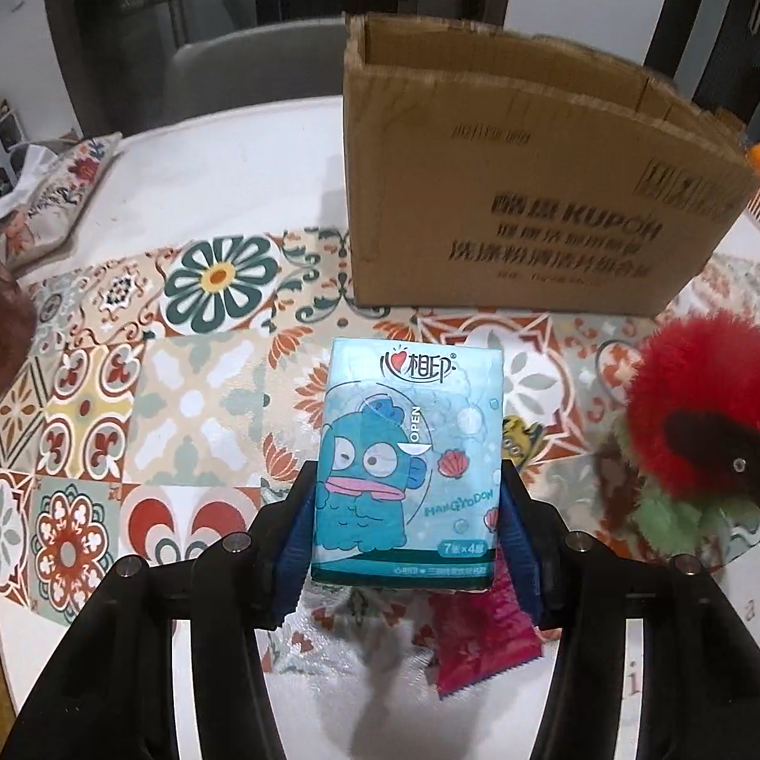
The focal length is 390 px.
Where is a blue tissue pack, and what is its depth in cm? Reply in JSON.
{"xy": [408, 460], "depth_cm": 10.0}
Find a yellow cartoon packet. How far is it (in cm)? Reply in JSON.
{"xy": [521, 441], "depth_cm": 17.6}
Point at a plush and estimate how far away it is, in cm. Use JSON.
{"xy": [708, 361], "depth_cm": 10.5}
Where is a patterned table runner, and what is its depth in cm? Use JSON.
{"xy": [192, 397], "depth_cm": 20.5}
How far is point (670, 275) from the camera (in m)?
0.21
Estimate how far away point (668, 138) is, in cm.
12.1
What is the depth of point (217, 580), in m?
0.06
